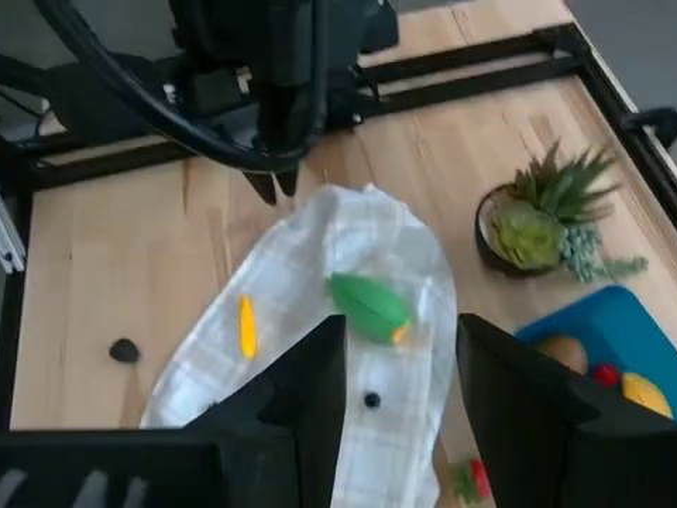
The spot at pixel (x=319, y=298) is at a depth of 46.8 cm.
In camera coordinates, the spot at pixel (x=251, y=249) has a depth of 52.5 cm.
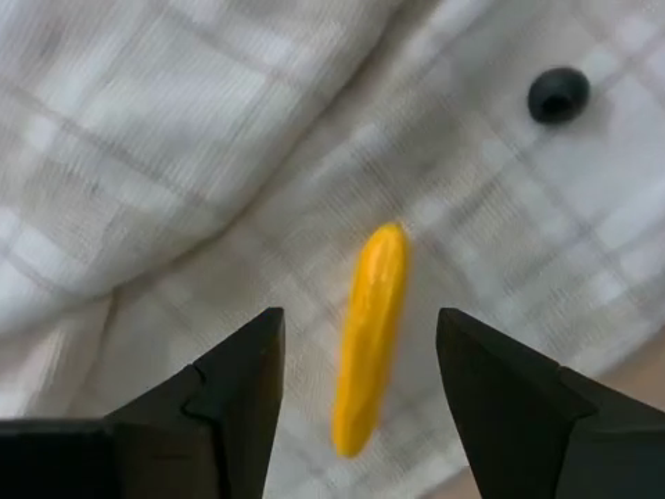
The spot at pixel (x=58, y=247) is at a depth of 11.6 cm.
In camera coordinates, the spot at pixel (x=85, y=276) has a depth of 11.6 cm.
